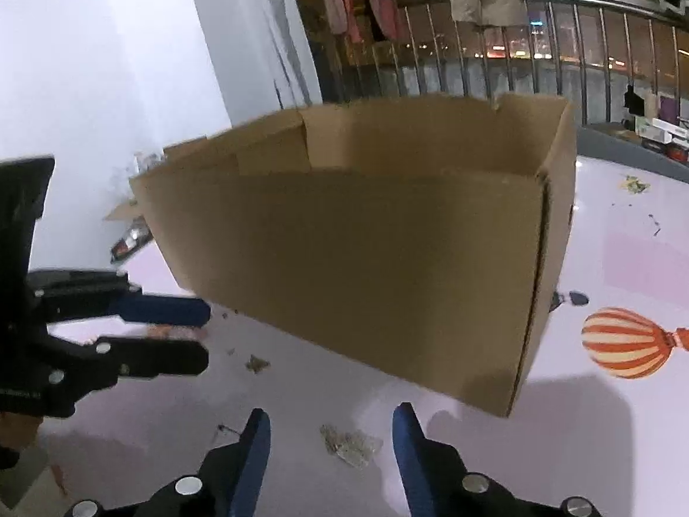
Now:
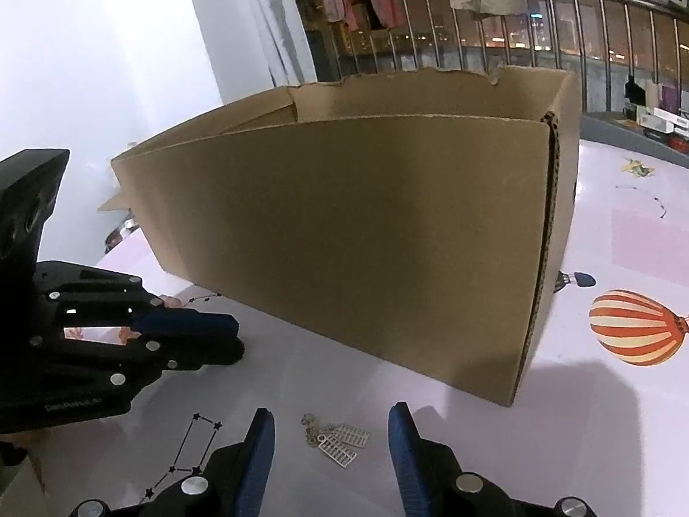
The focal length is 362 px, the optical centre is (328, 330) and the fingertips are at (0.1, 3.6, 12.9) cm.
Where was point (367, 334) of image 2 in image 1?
[373, 351]
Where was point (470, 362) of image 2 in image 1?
[469, 379]
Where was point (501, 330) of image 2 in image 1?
[496, 352]
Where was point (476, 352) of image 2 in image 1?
[474, 370]
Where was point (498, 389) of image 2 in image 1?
[495, 402]
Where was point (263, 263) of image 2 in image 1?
[278, 284]
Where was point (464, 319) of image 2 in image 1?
[462, 340]
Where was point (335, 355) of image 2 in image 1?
[346, 369]
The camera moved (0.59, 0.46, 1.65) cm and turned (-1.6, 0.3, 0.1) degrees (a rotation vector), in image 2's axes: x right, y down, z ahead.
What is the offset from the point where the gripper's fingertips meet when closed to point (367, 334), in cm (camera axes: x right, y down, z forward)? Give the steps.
In image 1: (373, 351)
Lens distortion: small
With the camera's turn undone = (373, 351) rotated by (1.6, -0.3, -0.1) degrees = (371, 341)
Disparity in y = 341 - 334 = 7 px, too small to triangulate
Depth by eye ≈ 16.7 cm
Right of the camera = (x - centre x) * depth / focal length = (367 - 328) * 16.7 / 362 = 1.8 cm
Down from the camera = (y - centre y) * depth / focal length = (334 - 330) * 16.7 / 362 = 0.2 cm
From the fingertips = (right, down, depth) - fingertips = (1.8, 0.2, 16.7) - (0.1, 3.6, 12.9) = (1.7, -3.4, 3.8) cm
If I closed now, would that point be between the fingertips? no
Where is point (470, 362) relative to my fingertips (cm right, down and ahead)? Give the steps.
In image 1: (469, 379)
Lens distortion: small
With the camera's turn undone = (469, 379) rotated by (1.6, -0.3, -0.1) degrees = (466, 368)
Disparity in y = 368 - 362 = 6 px, too small to triangulate
Depth by eye ≈ 13.4 cm
Right of the camera ≈ 5.6 cm
Down from the camera ≈ 1.3 cm
From the fingertips = (right, down, depth) - fingertips = (5.6, 1.3, 13.4) - (0.1, 3.6, 12.9) = (5.5, -2.3, 0.5) cm
If I closed now, would that point be between the fingertips? no
